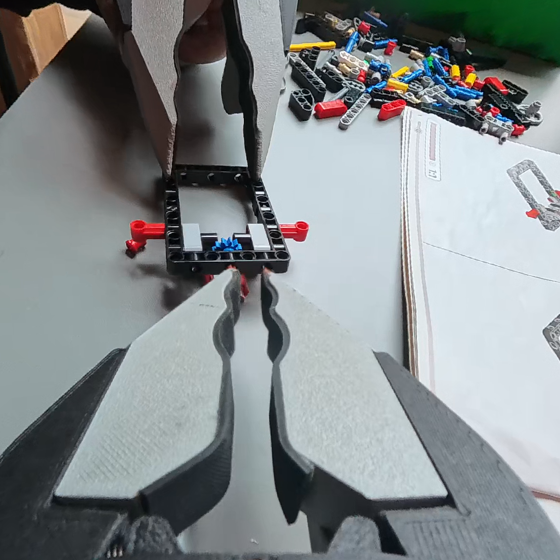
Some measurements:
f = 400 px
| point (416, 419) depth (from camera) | 3 inches |
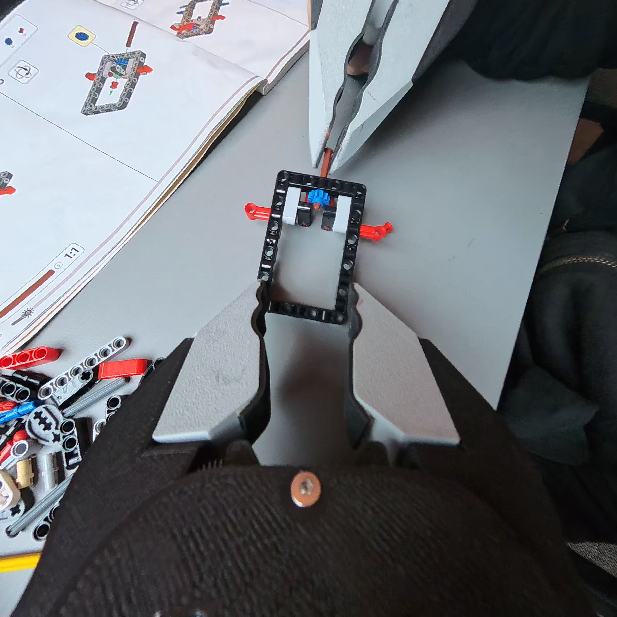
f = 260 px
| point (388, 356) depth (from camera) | 3 inches |
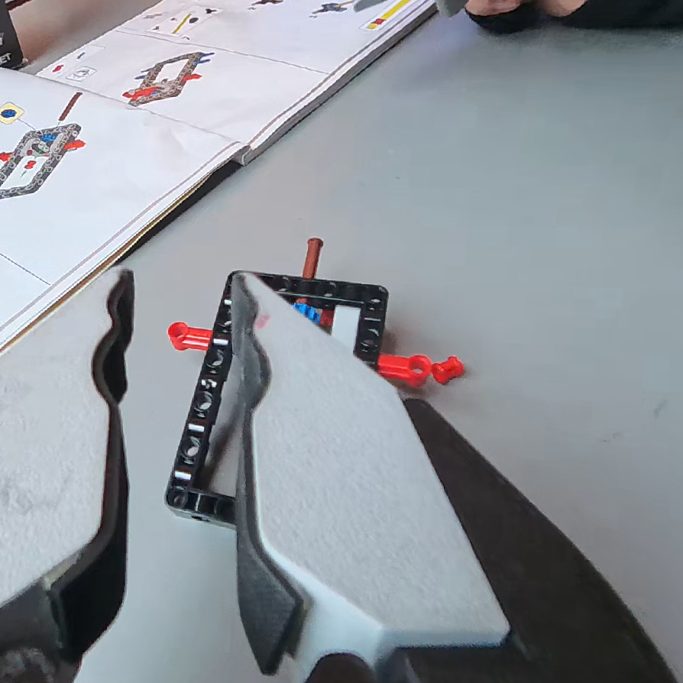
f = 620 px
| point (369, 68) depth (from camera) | 15 inches |
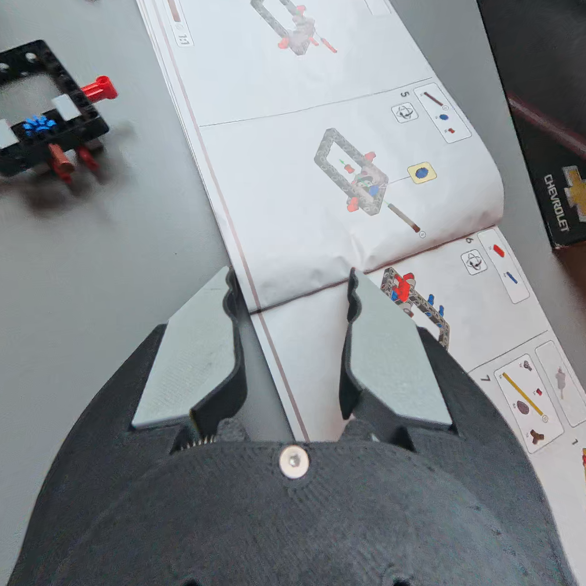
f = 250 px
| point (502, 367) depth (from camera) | 6 inches |
